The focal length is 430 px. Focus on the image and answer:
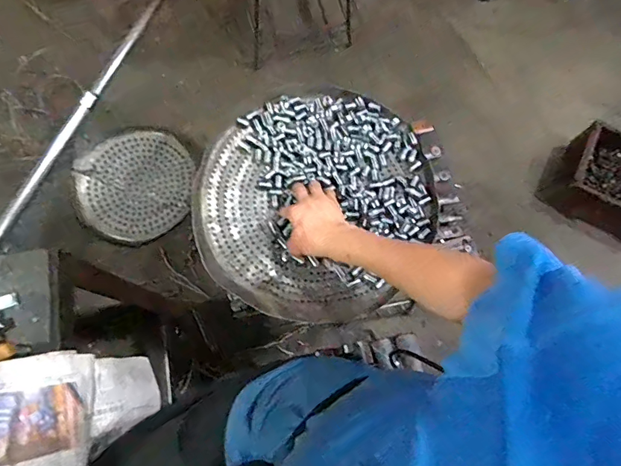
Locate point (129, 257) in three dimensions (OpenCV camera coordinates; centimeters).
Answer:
(-57.5, 7.7, 137.7)

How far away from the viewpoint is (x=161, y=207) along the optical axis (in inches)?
55.93

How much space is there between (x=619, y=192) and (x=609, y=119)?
14.88 inches

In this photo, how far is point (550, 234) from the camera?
5.088ft

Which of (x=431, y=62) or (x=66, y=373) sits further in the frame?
(x=431, y=62)

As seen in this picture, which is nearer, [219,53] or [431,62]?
[219,53]

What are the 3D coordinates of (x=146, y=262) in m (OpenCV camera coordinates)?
(-0.522, 0.094, 1.378)

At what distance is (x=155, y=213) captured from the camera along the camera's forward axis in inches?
55.69

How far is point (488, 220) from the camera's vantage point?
1.613m

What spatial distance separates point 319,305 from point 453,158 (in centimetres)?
161.6

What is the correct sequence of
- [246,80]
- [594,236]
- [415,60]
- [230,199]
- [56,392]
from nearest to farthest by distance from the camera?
[56,392] < [230,199] < [594,236] < [246,80] < [415,60]

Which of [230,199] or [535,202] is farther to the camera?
[535,202]

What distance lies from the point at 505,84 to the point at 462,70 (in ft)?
0.569

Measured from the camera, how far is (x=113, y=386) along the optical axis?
0.733 meters

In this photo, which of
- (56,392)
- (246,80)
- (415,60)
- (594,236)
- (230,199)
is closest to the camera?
(56,392)

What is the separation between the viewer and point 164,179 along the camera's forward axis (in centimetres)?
143.8

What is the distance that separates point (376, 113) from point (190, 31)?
43.04 inches

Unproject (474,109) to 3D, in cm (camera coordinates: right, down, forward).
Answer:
(67.7, -51.1, 178.6)

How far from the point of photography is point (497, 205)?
157.0 cm

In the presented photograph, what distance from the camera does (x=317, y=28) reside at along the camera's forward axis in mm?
1668

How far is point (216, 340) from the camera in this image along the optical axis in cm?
128.1

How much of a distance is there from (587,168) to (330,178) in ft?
3.490

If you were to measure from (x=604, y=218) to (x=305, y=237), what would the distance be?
1.239 meters
